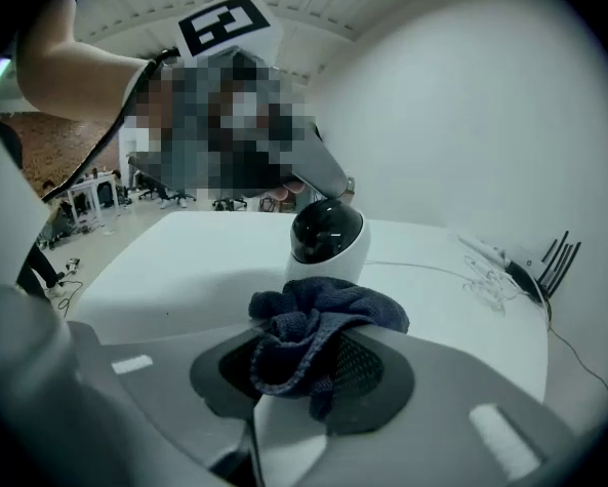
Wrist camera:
Which is closer: pixel (386,147), pixel (320,251)? Use a full sentence. In this photo, of pixel (386,147) and pixel (320,251), the one closer to the camera is pixel (320,251).
Which is closer: pixel (376,194), pixel (295,198)? Use a full sentence. In this photo, of pixel (376,194) and pixel (295,198), the one closer to the camera is pixel (376,194).
Which is closer: pixel (175,272), pixel (215,323)? Use a full sentence. In this photo, of pixel (175,272) and pixel (215,323), the one closer to the camera is pixel (215,323).
What distance is there between pixel (295,198) and pixel (386,147) (m)? Use a full sentence. The distance from pixel (295,198) to pixel (386,147) is 1.869 m.
